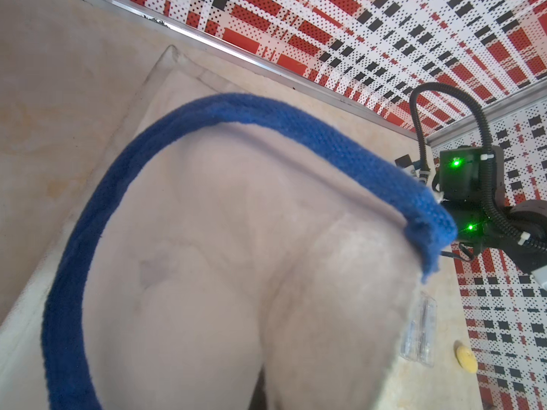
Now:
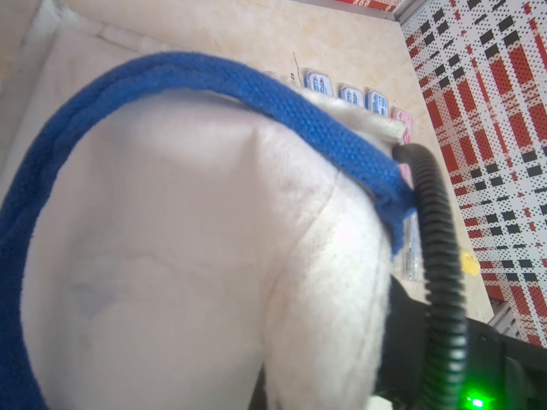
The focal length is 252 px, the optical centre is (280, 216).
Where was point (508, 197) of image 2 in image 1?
[504, 309]
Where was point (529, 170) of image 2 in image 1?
[524, 291]
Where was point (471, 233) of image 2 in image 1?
[469, 333]
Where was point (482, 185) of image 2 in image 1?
[483, 292]
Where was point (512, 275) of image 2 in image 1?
[502, 381]
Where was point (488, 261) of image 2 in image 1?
[481, 363]
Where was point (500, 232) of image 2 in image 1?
[495, 338]
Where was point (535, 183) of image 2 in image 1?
[528, 303]
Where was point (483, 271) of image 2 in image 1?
[477, 371]
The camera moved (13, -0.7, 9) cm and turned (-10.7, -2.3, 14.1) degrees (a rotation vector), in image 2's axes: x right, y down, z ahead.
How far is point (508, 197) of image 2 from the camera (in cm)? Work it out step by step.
Same point in image 1: (504, 309)
Lens distortion: small
Corrected for the turn = (504, 309) rotated by (10.7, 2.3, -14.1) degrees = (526, 204)
Disparity in x = 526 - 508 = 18 px
Pixels from centre = 526 - 280 = 246 px
Depth = (focal length * move right - pixels from centre * move ahead) / disparity = (252 * 13 - 246 * 9) / 18 = (3276 - 2214) / 18 = 1062 / 18 = 59.0 cm
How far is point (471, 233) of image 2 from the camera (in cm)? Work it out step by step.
Same point in image 1: (469, 333)
Lens distortion: small, but non-square pixels can throw off triangulation
Estimated depth ≈ 67.5 cm
